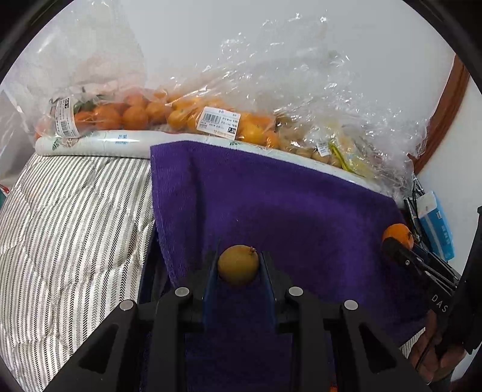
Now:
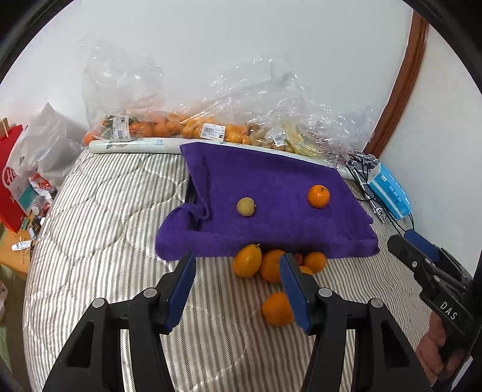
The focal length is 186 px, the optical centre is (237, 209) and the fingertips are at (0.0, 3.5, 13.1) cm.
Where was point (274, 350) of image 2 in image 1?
out of view
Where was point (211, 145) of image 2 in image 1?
[212, 148]
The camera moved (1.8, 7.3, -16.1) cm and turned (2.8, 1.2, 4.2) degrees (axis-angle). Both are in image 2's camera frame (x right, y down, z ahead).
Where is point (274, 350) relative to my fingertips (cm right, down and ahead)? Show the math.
In image 1: out of view, so can't triangulate
Depth by eye ~ 16.3 cm
Right of the camera ~ 4.2 cm
Down from the camera ~ 16.0 cm
Offset = (right, down, depth) - fingertips = (4.2, 16.0, 16.3) - (0.0, 3.5, 13.1) = (4.2, 12.5, 3.2) cm
Between the fingers? no
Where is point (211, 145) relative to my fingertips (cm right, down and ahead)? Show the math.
In image 1: (212, 148)
Lens distortion: too large to triangulate
Depth by eye ~ 33.4 cm
Right of the camera ~ -4.9 cm
Down from the camera ~ -12.0 cm
Offset = (right, down, depth) - fingertips = (-4.9, -12.0, 33.4) - (0.0, 3.5, 13.1) = (-4.9, -15.5, 20.3) cm
Between the fingers? no
